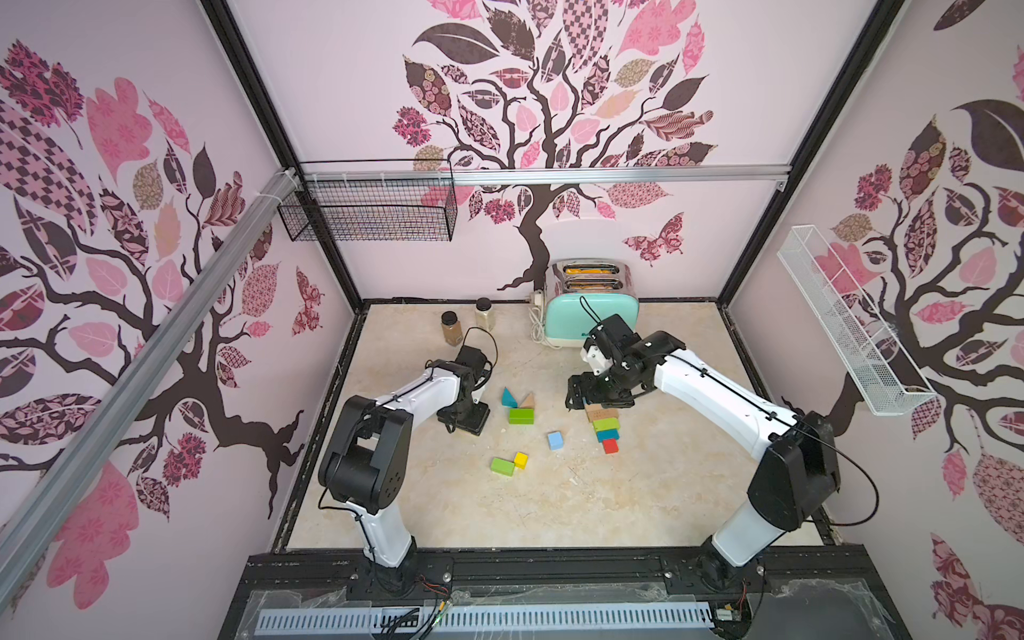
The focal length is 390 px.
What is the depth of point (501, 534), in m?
0.81
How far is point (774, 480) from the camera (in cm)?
45.5
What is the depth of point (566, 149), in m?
0.92
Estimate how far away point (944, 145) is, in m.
0.62
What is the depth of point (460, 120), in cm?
86.6
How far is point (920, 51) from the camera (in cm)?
69.9
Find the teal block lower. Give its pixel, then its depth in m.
(602, 436), 0.945 m
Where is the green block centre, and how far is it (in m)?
(505, 468), 0.886 m
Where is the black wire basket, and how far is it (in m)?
(310, 213), 0.985 m
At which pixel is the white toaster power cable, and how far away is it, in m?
(536, 309), 1.101 m
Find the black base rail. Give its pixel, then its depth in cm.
(822, 580), 74.6 cm
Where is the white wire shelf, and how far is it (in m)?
(892, 385), 0.660 m
